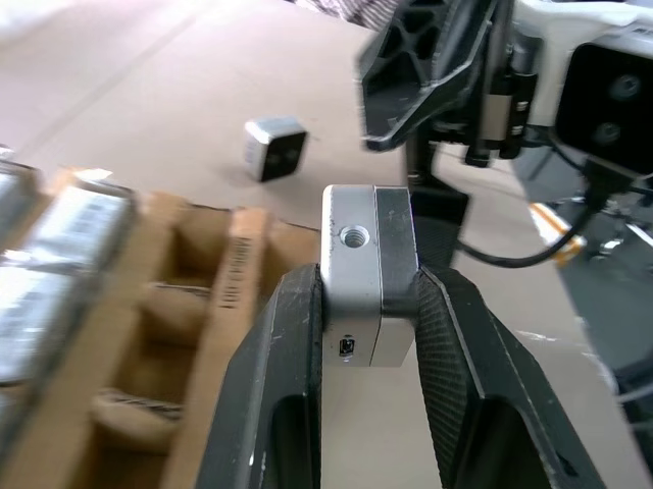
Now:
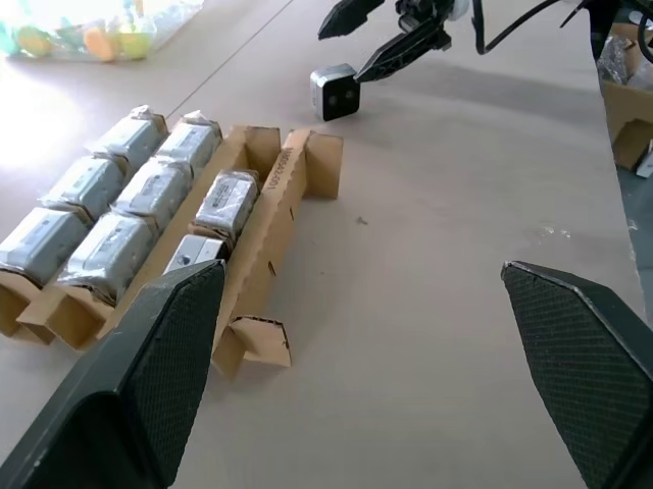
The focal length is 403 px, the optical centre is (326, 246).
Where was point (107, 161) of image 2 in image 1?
out of view
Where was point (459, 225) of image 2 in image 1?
hidden
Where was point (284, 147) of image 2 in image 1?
[232, 233]
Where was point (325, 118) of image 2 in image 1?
[262, 180]
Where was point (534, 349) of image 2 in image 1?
on the gripper
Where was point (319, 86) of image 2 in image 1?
[261, 141]
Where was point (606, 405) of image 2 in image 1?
on the gripper
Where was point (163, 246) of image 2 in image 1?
[49, 436]
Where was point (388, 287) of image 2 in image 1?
[387, 439]
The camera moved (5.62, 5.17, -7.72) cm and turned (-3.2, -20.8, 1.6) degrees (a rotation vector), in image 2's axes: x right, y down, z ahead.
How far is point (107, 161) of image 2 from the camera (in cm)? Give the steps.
Same point in image 1: out of view, so can't triangulate
Depth ~ 24.8 cm
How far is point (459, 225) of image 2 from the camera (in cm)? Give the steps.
Same point in image 1: hidden, so can't triangulate
Depth ~ 27.2 cm
